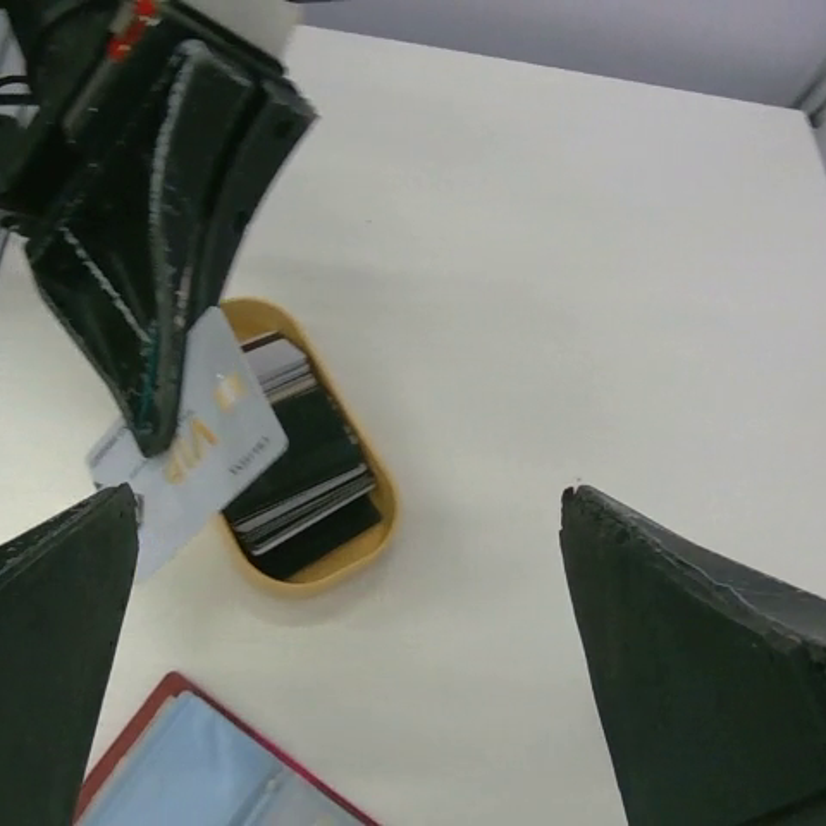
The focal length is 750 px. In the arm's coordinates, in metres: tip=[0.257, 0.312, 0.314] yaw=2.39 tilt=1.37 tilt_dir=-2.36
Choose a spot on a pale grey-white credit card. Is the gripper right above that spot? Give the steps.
Pale grey-white credit card: at (188, 480)
Going straight down, the gripper lands at: (248, 694)
Gap right in the picture ≈ -0.035 m
Gap up in the picture ≈ 0.036 m
Picture right, in the arm's axes = (cos(yaw), sin(yaw)) = (cos(2.39), sin(2.39)) = (-0.731, 0.683)
Picture up, in the arm's axes = (-sin(yaw), cos(yaw)) = (-0.683, -0.731)
Move = gap right × picture right + gap up × picture up = -0.035 × (-0.731, 0.683) + 0.036 × (-0.683, -0.731) = (0.001, -0.050) m
Goal = tip + move = (0.257, 0.312) + (0.001, -0.050) = (0.258, 0.262) m
Length of the move = √(0.001² + (-0.050)²) = 0.050 m
Lined up (within 0.02 m)? 0.050 ≥ 0.02, so no
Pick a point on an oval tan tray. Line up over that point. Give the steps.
Oval tan tray: at (253, 317)
Going straight down, the gripper lands at: (248, 694)
Gap right in the picture ≈ -0.014 m
Gap up in the picture ≈ 0.228 m
Picture right, in the arm's axes = (cos(yaw), sin(yaw)) = (cos(2.39), sin(2.39)) = (-0.731, 0.683)
Picture up, in the arm's axes = (-sin(yaw), cos(yaw)) = (-0.683, -0.731)
Move = gap right × picture right + gap up × picture up = -0.014 × (-0.731, 0.683) + 0.228 × (-0.683, -0.731) = (-0.145, -0.176) m
Goal = tip + move = (0.257, 0.312) + (-0.145, -0.176) = (0.112, 0.136) m
Length of the move = √((-0.145)² + (-0.176)²) = 0.228 m
Already lined up (within 0.02 m)? 0.228 ≥ 0.02, so no
